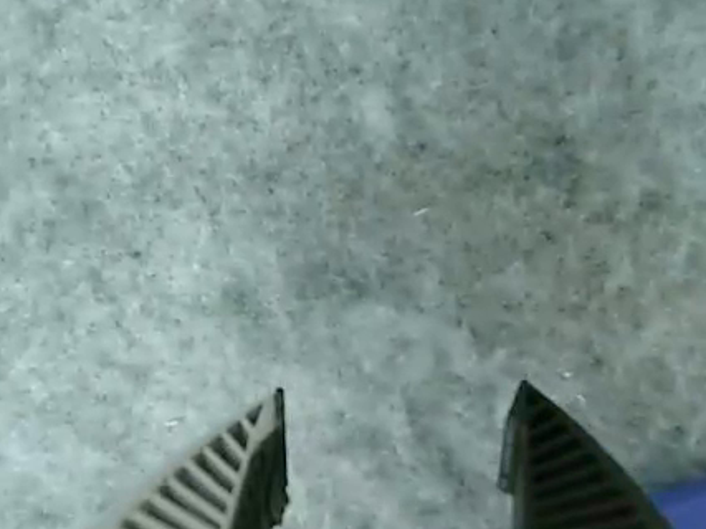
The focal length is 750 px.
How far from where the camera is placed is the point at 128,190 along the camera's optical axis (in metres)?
0.13

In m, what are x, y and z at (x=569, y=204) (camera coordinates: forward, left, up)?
(0.133, -0.038, 0.011)

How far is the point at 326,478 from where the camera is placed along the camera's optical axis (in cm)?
13.9

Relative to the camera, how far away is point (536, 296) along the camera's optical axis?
0.14m

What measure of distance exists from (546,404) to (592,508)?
0.079 ft

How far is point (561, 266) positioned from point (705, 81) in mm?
39

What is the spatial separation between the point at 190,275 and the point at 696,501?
0.329 feet

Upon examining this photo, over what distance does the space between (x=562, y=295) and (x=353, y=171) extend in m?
0.04

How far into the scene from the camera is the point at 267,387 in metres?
0.14

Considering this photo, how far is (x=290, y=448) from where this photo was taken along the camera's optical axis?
0.14 m

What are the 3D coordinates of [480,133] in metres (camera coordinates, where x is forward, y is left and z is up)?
(0.131, -0.022, 0.023)

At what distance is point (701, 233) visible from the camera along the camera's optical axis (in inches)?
5.29

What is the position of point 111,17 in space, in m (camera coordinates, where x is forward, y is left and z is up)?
(0.126, 0.040, 0.040)

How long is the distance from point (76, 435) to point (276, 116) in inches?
2.69

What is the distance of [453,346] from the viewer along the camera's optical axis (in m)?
0.14

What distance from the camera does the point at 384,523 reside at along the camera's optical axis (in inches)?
5.54

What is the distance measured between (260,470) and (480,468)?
0.169 ft

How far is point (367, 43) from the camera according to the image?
12.8 centimetres
